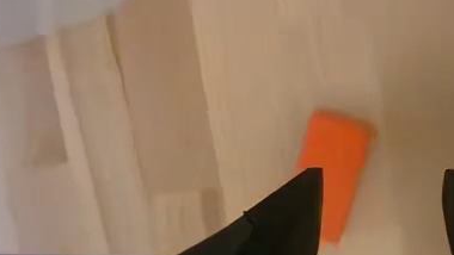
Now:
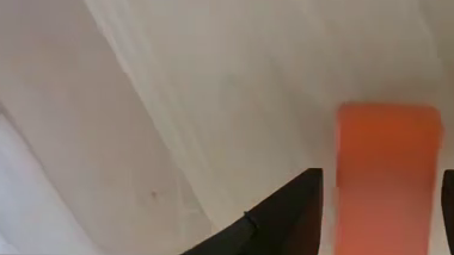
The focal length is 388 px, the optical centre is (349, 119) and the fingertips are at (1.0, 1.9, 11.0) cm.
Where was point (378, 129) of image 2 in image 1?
[332, 127]
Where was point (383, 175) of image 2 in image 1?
[329, 158]
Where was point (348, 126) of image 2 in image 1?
[317, 125]
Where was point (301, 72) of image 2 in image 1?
[300, 87]
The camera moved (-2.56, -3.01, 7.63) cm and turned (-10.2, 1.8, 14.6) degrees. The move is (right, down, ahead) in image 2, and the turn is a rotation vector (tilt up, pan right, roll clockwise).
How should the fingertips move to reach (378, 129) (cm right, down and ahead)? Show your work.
Match in image 1: (332, 127)
Lens distortion: small
With the camera's turn undone = (332, 127) rotated by (10.2, -1.8, -14.6) degrees = (313, 64)
Shift in x = 313 - 378 = -65 px
Pixels from centre = 313 - 349 = -36 px
Depth = (focal length · move right - pixels from centre · move ahead) / shift = (388 · (-2.56) - (-36) · 7.63) / (-65) = (-993.28 - (-274.68)) / (-65) = -718.6 / (-65) = 11.1 cm
Right of the camera = (x - centre x) · depth / focal length = (378 - 349) · 11.1 / 388 = 0.8 cm
Down from the camera = (y - centre y) · depth / focal length = (129 - 119) · 11.1 / 388 = 0.3 cm
From the fingertips = (right, down, depth) - fingertips = (0.8, 0.3, 11.1) - (1.0, 1.9, 11.0) = (-0.2, -1.6, 0.1) cm
Between the fingers? maybe
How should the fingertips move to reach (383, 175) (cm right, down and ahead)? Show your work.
Match in image 1: (329, 158)
Lens distortion: small
With the camera's turn undone = (329, 158) rotated by (10.2, -1.8, -14.6) degrees = (319, 95)
Shift in y = 95 - 175 = -80 px
Pixels from centre = 95 - 119 = -24 px
Depth = (focal length · move down - pixels from centre · move ahead) / shift = (388 · (-3.01) - (-24) · 7.63) / (-80) = (-1167.88 - (-183.12)) / (-80) = -984.76 / (-80) = 12.3 cm
Right of the camera = (x - centre x) · depth / focal length = (383 - 349) · 12.3 / 388 = 1.1 cm
Down from the camera = (y - centre y) · depth / focal length = (175 - 119) · 12.3 / 388 = 1.8 cm
From the fingertips = (right, down, depth) - fingertips = (1.1, 1.8, 12.3) - (1.0, 1.9, 11.0) = (0.1, -0.1, 1.3) cm
Between the fingers? maybe
